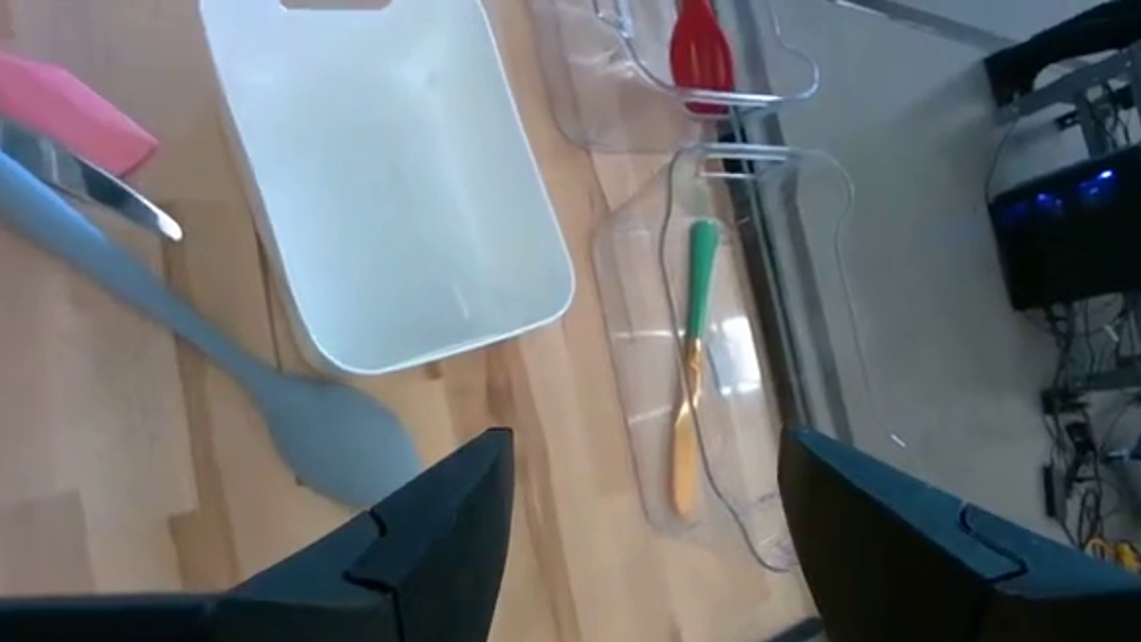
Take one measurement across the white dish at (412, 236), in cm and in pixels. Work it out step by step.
Actual span ≈ 13.9 cm
Edges: (253, 201), (519, 116)
Span in the image = √((519 − 253)² + (201 − 116)²) = 279 px
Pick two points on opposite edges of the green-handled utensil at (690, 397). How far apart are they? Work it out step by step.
Actual span ≈ 22.6 cm
Edges: (681, 516), (704, 221)
Span in the image = √((704 − 681)² + (516 − 221)²) = 296 px
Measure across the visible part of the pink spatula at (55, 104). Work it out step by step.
Actual span ≈ 3.1 cm
Edges: (42, 131), (71, 75)
Span in the image = √((71 − 42)² + (131 − 75)²) = 63 px
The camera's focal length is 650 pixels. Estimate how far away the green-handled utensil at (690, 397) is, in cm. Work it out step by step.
Distance from the camera = focal length × actual span ÷ span in the image = 650 × 22.6 ÷ 296 = 49.6 cm
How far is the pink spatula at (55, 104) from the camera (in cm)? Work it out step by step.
Distance from the camera = focal length × actual span ÷ span in the image = 650 × 3.1 ÷ 63 = 32.0 cm
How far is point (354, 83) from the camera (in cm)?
38.4
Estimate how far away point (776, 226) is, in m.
0.53
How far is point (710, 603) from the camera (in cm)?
45.8
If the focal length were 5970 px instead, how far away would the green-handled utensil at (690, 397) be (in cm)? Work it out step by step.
Distance from the camera = focal length × actual span ÷ span in the image = 5970 × 22.6 ÷ 296 = 455.8 cm
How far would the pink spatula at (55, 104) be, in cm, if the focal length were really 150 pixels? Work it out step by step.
Distance from the camera = focal length × actual span ÷ span in the image = 150 × 3.1 ÷ 63 = 7.4 cm
